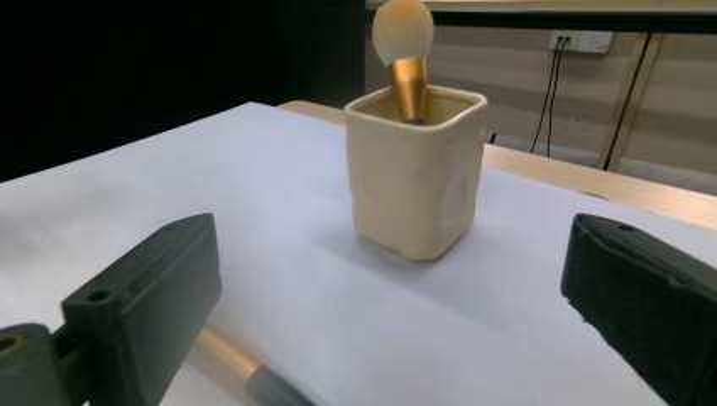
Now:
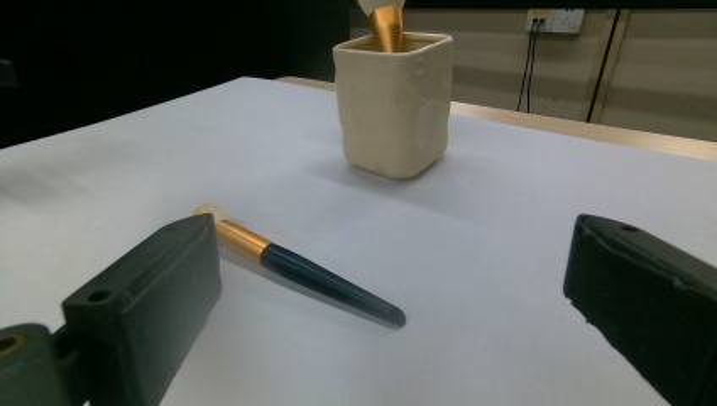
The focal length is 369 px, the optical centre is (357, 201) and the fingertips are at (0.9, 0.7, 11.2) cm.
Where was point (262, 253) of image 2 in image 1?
[249, 381]
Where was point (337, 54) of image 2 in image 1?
[349, 119]
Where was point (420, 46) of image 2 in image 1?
[448, 111]
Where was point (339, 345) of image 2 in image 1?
out of view
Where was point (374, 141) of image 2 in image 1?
[390, 217]
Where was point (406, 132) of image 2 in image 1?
[429, 214]
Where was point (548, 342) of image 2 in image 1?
out of view
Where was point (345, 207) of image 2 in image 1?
[354, 295]
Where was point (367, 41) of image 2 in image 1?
[385, 95]
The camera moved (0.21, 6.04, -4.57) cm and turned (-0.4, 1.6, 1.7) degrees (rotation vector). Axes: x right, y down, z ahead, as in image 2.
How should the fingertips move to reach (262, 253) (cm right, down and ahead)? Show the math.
Same point in image 1: (249, 381)
Lens distortion: small
Corrected for the turn = (249, 381) rotated by (0.4, -1.6, -1.7) degrees = (244, 383)
Shift in y = 383 − 253 = 130 px
Pixels from centre = 383 − 201 = 182 px
Depth = (focal length × move down − pixels from centre × move ahead) ÷ shift = (369 × 6.04 − 182 × (-4.57)) ÷ 130 = (2228.76 − (-831.74)) ÷ 130 = 3060.5 ÷ 130 = 23.5 cm
Right of the camera = (x − centre x) × depth ÷ focal length = (262 − 357) × 23.5 ÷ 369 = -6.1 cm
Down from the camera = (y − centre y) × depth ÷ focal length = (253 − 201) × 23.5 ÷ 369 = 3.3 cm
Offset = (right, down, depth) − fingertips = (-6.1, 3.3, 23.5) − (0.9, 0.7, 11.2) = (-7.0, 2.6, 12.3) cm
Is that point where the fingertips would close? no
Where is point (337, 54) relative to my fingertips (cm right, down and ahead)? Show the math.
Same point in image 1: (349, 119)
Lens distortion: small
Corrected for the turn = (349, 119) rotated by (0.4, -1.6, -1.7) degrees = (336, 117)
Shift in y = 117 − 54 = 63 px
Pixels from centre = 117 − 201 = -84 px
Depth = (focal length × move down − pixels from centre × move ahead) ÷ shift = (369 × 6.04 − (-84) × (-4.57)) ÷ 63 = (2228.76 − 383.88) ÷ 63 = 1844.88 ÷ 63 = 29.3 cm
Right of the camera = (x − centre x) × depth ÷ focal length = (337 − 357) × 29.3 ÷ 369 = -1.6 cm
Down from the camera = (y − centre y) × depth ÷ focal length = (54 − 201) × 29.3 ÷ 369 = -11.7 cm
Offset = (right, down, depth) − fingertips = (-1.6, -11.7, 29.3) − (0.9, 0.7, 11.2) = (-2.5, -12.4, 18.1) cm
Is that point where the fingertips would close? no
